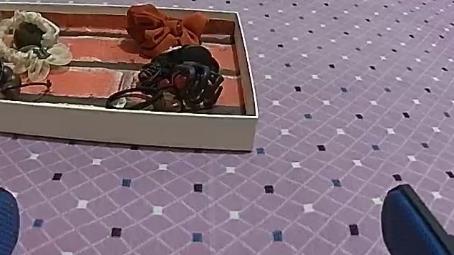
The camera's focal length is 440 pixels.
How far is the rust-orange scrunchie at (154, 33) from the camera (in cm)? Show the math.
Real span ≈ 8.7 cm
Edges: (126, 27), (200, 39)
Span in the image = sqrt((200 - 126)^2 + (39 - 27)^2) = 75 px
Depth = focal length * real span / span in the image = 440 * 8.7 / 75 = 51.0 cm
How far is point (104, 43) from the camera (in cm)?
53.5
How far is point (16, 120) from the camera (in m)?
0.357
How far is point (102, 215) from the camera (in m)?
0.287
